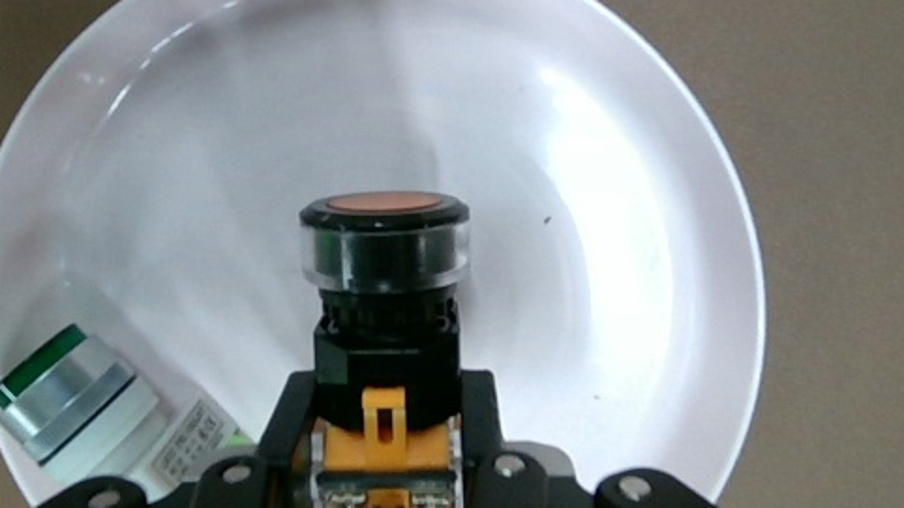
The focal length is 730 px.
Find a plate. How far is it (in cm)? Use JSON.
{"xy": [293, 68], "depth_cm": 17.5}
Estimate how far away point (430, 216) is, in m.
0.14
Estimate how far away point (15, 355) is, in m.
0.17
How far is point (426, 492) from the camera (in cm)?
13.8
